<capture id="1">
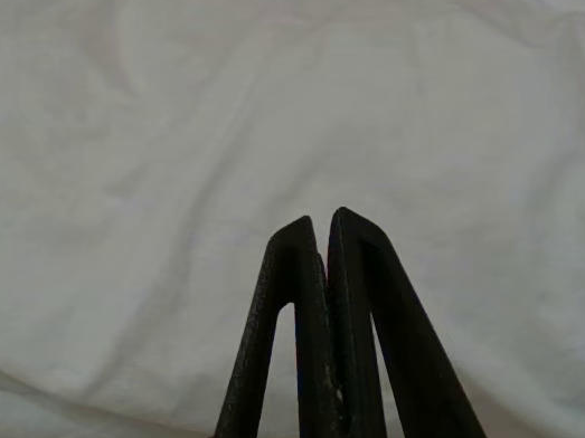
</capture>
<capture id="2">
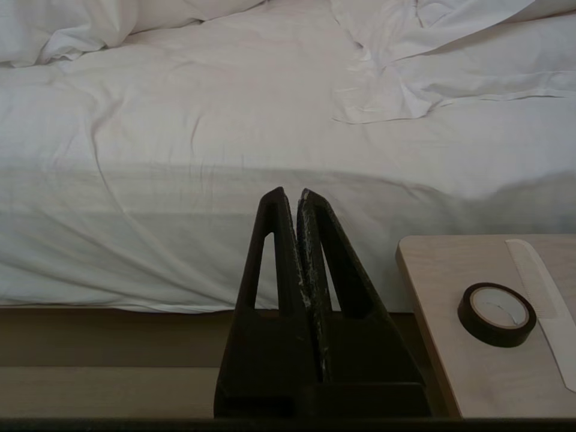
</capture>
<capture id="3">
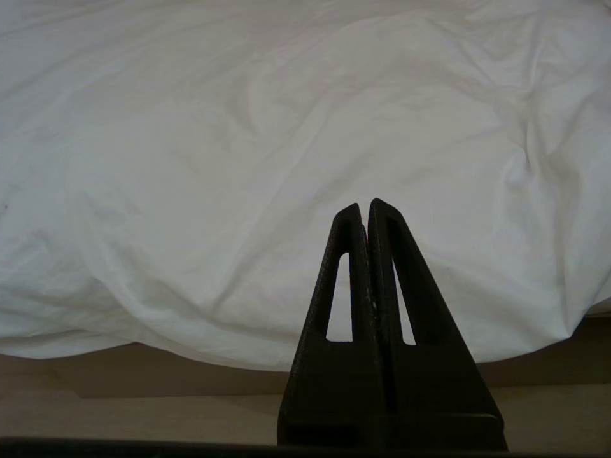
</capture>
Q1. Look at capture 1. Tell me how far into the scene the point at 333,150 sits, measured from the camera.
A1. 40.7 cm.

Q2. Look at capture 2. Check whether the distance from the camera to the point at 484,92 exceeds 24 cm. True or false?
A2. True.

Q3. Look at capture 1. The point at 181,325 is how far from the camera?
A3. 37.9 cm.

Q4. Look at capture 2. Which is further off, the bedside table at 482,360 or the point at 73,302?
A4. The point at 73,302.

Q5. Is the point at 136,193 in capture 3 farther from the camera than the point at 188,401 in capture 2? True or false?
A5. False.

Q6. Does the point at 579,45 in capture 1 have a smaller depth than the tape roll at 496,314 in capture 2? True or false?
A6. False.

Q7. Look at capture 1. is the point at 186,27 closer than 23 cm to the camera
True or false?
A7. False.

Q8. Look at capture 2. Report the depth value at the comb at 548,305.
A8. 36.2 cm.

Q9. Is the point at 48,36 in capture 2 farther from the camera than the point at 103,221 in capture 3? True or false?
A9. True.

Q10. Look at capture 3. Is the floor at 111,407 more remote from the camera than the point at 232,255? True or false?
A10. True.

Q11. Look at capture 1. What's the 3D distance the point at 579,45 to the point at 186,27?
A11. 24.8 cm.

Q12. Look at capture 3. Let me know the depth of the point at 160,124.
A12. 47.3 cm.

